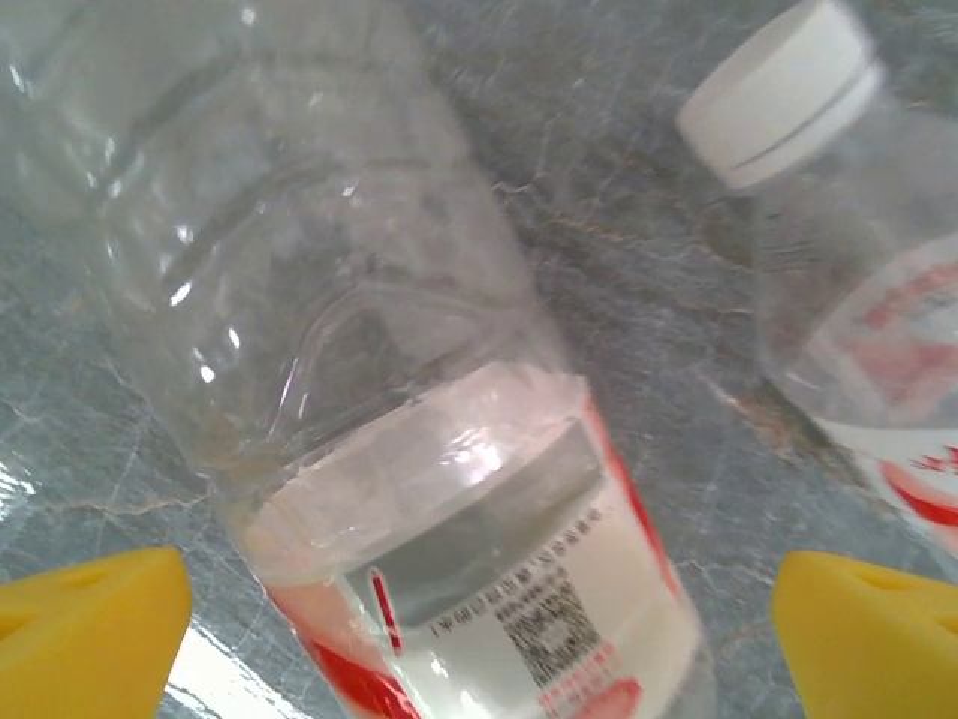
> what in-plane offset gets the end effector aligned with the white cap at [806, 75] in the wrist cam view
(in inches) Number only. Positive means right and down.
(+2.3, -2.9)
> Teleop check — nudging the hand 0.88 inches forward, would it still be short of the white cap at [806, 75]?
yes
